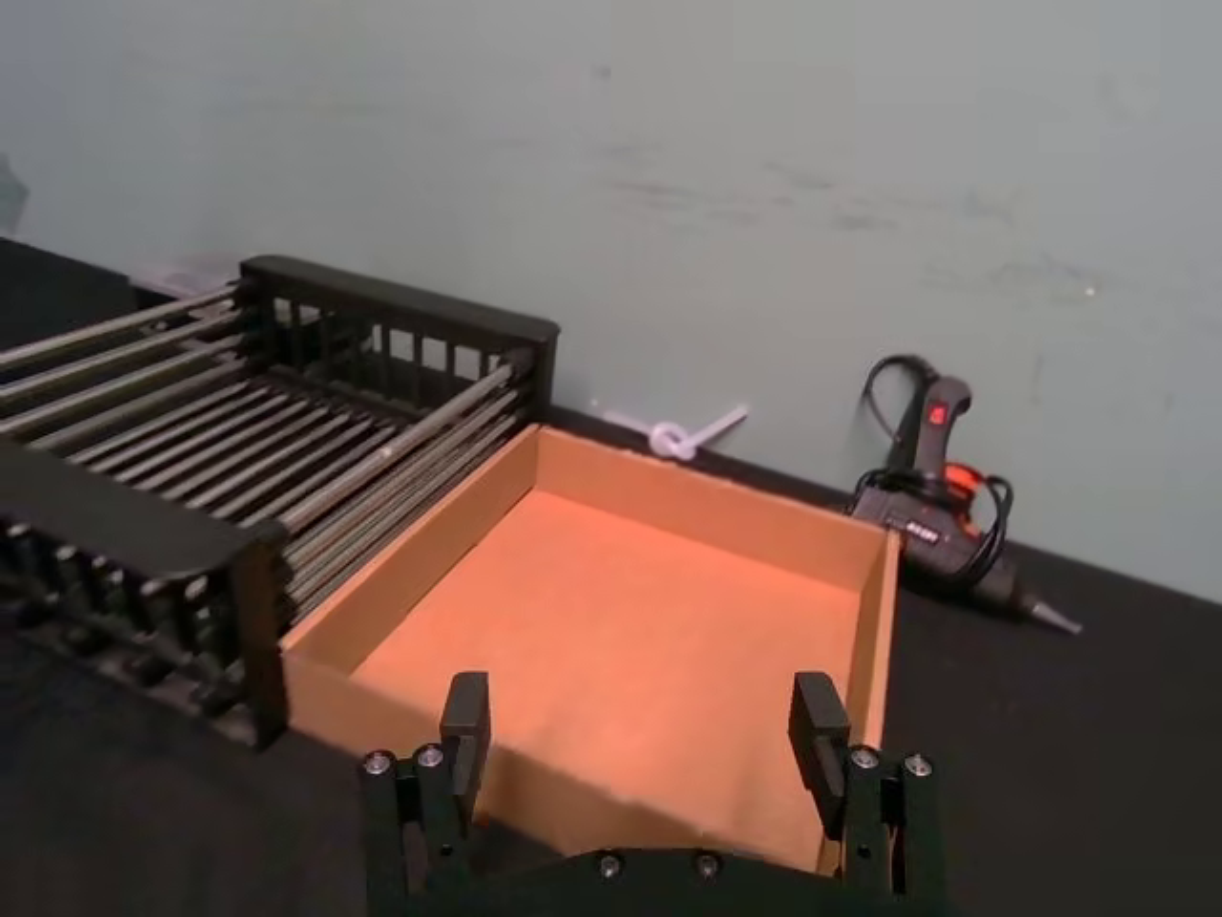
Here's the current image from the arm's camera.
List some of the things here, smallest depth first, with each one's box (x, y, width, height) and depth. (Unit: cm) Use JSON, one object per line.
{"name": "orange cardboard box", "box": [283, 426, 614, 443], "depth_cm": 34.4}
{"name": "black dish rack", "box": [0, 256, 559, 491], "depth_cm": 38.1}
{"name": "white cable tie", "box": [603, 405, 145, 57], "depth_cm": 48.8}

